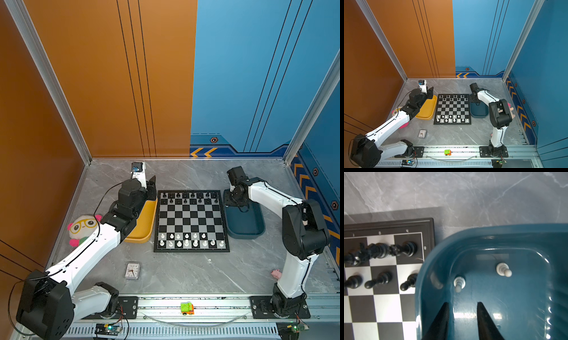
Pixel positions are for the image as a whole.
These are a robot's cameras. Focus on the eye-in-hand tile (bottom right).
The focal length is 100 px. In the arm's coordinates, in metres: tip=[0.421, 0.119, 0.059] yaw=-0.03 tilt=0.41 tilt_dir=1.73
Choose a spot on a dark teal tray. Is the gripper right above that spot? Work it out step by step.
Dark teal tray: pixel (521, 231)
Spot straight below the gripper: (464, 289)
Offset right in the image ≈ 0.043 m
Offset up in the image ≈ 0.065 m
Image right, in the arm's axes = (cos(yaw), sin(yaw)) = (cos(-0.03), sin(-0.03)) = (1.000, -0.030)
Image up, in the arm's axes = (-sin(yaw), cos(yaw)) = (0.030, 1.000)
Move = offset right × image right + offset up × image up = 0.043 × (1.000, -0.030) + 0.065 × (0.030, 1.000) = (0.045, 0.064) m
New position = tip + move = (0.421, 0.119) + (0.045, 0.064) = (0.466, 0.183) m
Distance to move = √(0.045² + 0.064²) = 0.078 m
Lined up (within 0.02 m)? 0.078 ≥ 0.02, so no
